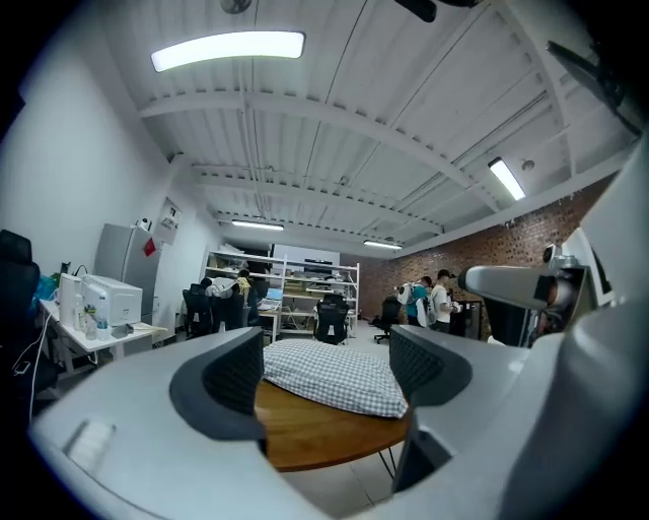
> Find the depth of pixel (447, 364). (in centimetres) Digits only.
4.7
